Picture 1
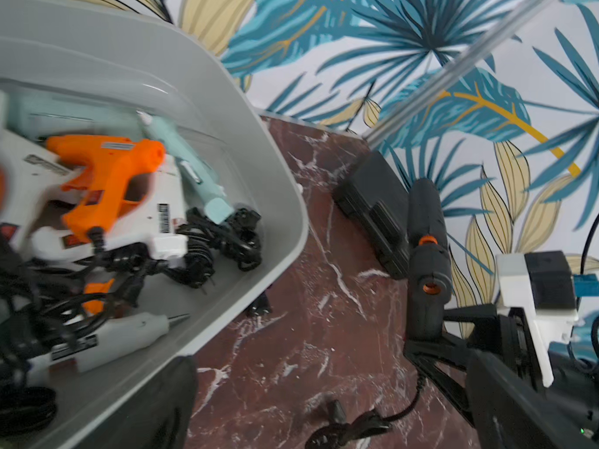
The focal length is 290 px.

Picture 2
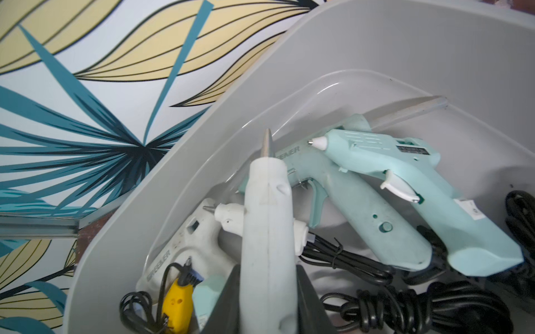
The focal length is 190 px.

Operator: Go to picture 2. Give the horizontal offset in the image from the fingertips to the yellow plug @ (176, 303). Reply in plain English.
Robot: The horizontal offset in the image from the tool tip to the yellow plug @ (176, 303) is 10.1 centimetres to the left.
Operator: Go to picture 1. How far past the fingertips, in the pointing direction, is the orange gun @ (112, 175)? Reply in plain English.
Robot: For the fingertips to be even with the orange gun @ (112, 175), the arm must advance 17.3 centimetres.
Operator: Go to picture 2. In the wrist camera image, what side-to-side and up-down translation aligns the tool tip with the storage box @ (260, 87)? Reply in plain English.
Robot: The end effector points straight at the storage box @ (260, 87) after shifting 0.7 centimetres to the left and 6.7 centimetres up.
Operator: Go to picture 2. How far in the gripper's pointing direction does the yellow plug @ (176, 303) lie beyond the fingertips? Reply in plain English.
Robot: Projected onto the approach axis, the distance from the fingertips to the yellow plug @ (176, 303) comes to 5.9 centimetres.
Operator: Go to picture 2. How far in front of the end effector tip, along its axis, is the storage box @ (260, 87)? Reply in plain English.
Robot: Along where the gripper points, the separation between its tips and the storage box @ (260, 87) is 17.0 centimetres.
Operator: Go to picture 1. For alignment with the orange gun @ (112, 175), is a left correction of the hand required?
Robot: Yes.
